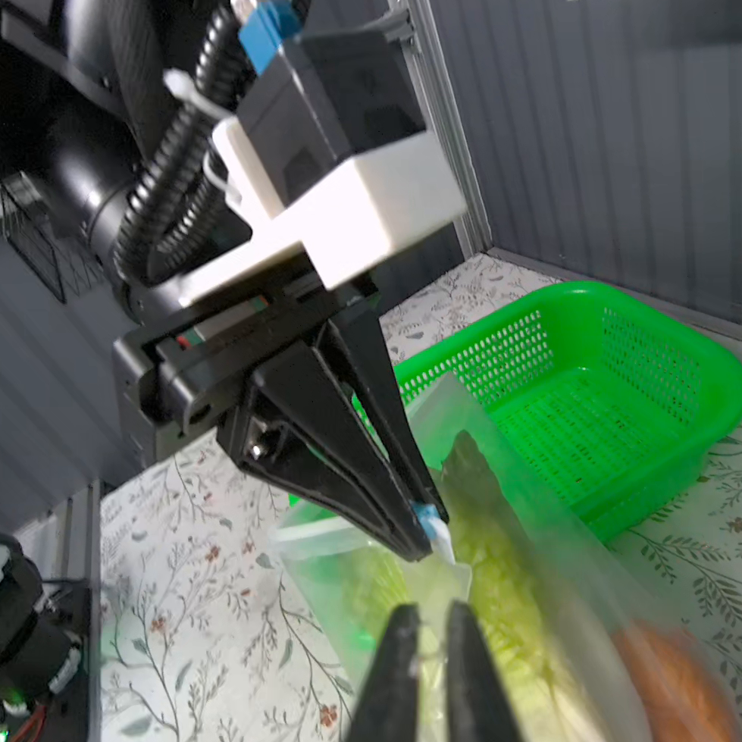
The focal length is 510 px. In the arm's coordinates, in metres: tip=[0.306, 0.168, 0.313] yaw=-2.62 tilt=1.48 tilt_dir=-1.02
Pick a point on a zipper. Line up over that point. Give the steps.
Zipper: at (427, 522)
Where the gripper would land: below the image
Offset right in the image ≈ -0.014 m
Offset up in the image ≈ 0.064 m
Image right, in the arm's axes = (cos(yaw), sin(yaw)) = (cos(-2.62), sin(-2.62)) = (-0.867, -0.498)
Image up, in the arm's axes = (-sin(yaw), cos(yaw)) = (0.498, -0.867)
Move = offset right * image right + offset up * image up = -0.014 * (-0.867, -0.498) + 0.064 * (0.498, -0.867) = (0.044, -0.049) m
New position = tip + move = (0.306, 0.168) + (0.044, -0.049) = (0.350, 0.119) m
Distance to move = sqrt(0.044^2 + (-0.049)^2) = 0.066 m
Lined up to begin with (within 0.02 m)? 0.066 >= 0.02, so no
